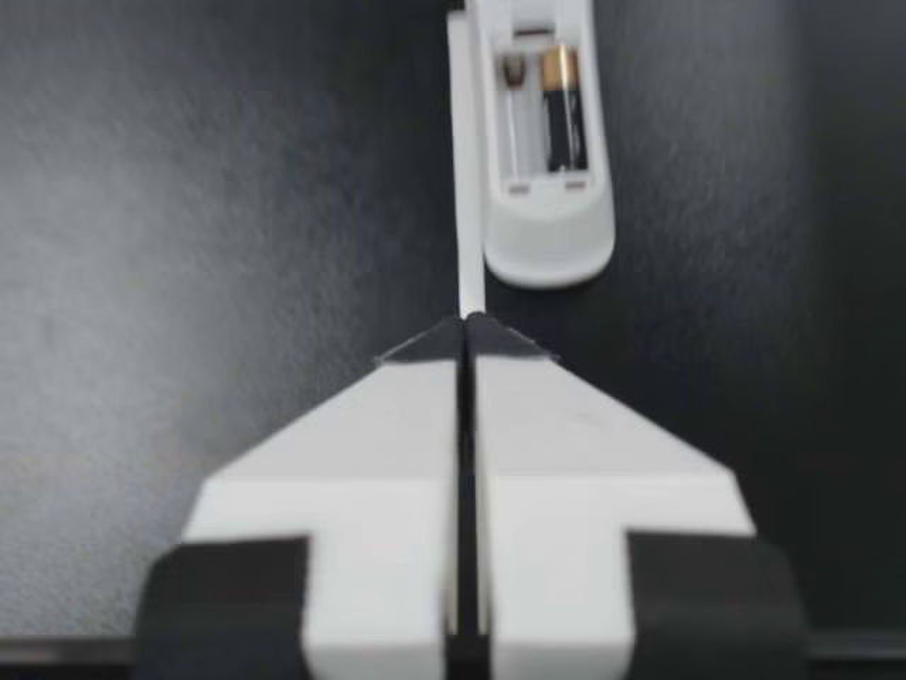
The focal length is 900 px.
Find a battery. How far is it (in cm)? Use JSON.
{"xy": [564, 126], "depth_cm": 31.8}
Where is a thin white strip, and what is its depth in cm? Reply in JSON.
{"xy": [463, 116], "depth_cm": 34.4}
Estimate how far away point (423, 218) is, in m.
0.34
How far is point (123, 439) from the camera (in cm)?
32.2
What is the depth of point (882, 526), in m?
0.30
